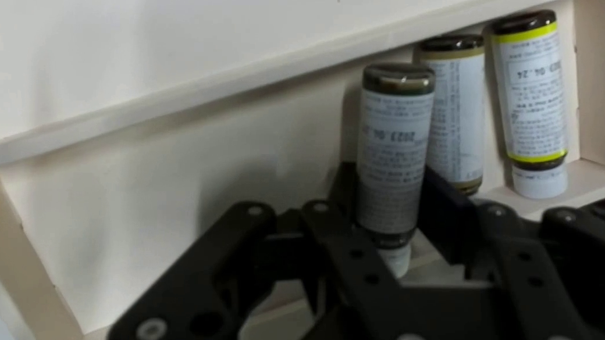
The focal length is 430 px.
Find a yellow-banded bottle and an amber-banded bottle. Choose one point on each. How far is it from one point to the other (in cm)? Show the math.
Yellow-banded bottle: at (532, 93), depth: about 16.9 cm
Amber-banded bottle: at (458, 117), depth: about 16.4 cm
Difference across the image: about 3.3 cm
Depth difference = 16.9 - 16.4 = 0.5 cm
Distance = sqrt(difference across the image^2 + depth difference^2) = sqrt(3.3^2 + 0.5^2) = 3.3 cm
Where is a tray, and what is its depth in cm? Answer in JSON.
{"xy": [125, 210], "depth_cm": 16.9}
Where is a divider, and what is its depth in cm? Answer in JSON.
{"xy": [283, 71], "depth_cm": 14.4}
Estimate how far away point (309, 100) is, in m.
0.173
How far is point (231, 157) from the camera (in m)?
0.173
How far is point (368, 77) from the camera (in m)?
0.140
